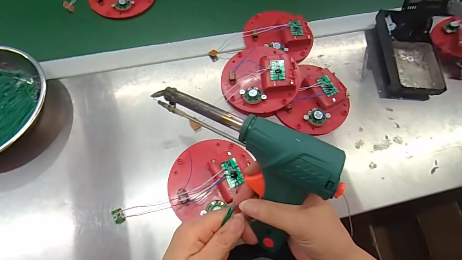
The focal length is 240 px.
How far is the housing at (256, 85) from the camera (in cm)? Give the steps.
Edge pixels: (220, 81), (301, 81)
Real span ≈ 12.6 cm
Span in pixels = 301 - 220 = 81 px
Depth = focal length × real span / span in pixels = 240 × 12.6 / 81 = 37.3 cm
